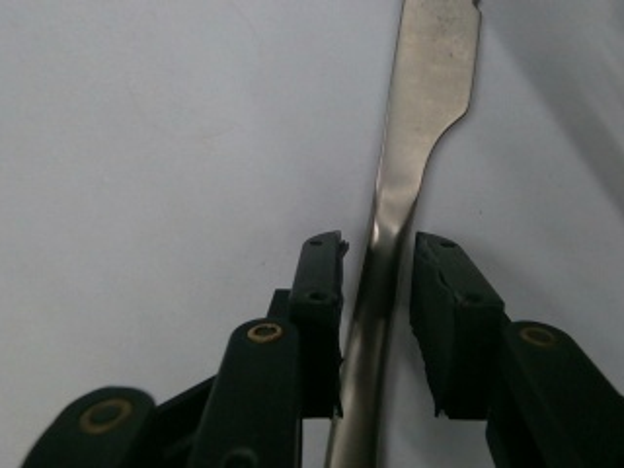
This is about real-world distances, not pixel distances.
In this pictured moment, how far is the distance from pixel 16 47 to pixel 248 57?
0.064m

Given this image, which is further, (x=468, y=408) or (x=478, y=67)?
(x=478, y=67)

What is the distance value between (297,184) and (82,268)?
65 mm

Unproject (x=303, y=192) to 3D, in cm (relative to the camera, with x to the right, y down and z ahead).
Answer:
(-0.2, -1.1, 11.2)

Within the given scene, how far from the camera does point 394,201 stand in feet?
0.358

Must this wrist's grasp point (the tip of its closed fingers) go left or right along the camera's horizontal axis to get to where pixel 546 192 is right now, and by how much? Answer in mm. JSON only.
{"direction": "right", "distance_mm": 45}

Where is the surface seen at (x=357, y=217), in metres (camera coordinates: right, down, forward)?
(0.012, -0.004, 0.111)

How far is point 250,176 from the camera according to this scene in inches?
4.46

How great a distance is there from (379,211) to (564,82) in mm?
56

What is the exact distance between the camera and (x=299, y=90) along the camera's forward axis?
0.361 ft

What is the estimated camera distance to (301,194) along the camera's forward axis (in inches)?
4.41

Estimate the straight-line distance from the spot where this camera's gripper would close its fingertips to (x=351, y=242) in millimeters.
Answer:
8

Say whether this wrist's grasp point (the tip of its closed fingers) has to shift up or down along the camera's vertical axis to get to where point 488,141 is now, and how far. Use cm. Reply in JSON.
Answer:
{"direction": "up", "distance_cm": 3.2}

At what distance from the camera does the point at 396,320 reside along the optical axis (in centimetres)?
10.4

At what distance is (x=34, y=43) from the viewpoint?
0.384ft

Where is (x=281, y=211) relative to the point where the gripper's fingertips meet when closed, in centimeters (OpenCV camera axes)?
(-2.3, -1.5, 0.1)

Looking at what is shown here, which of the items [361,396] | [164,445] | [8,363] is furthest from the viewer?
[8,363]

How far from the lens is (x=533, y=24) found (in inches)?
4.03

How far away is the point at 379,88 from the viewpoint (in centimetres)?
10.8

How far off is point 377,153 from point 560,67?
0.165ft

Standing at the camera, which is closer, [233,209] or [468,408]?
[468,408]

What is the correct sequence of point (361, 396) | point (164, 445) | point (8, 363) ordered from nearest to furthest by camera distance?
1. point (164, 445)
2. point (361, 396)
3. point (8, 363)

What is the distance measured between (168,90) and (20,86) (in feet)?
0.136

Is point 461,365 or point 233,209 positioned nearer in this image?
point 461,365

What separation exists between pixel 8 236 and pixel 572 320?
15.5cm

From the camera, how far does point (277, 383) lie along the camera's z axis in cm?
5.8

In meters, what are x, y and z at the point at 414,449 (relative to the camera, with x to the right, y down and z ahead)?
(0.028, 0.059, 0.115)
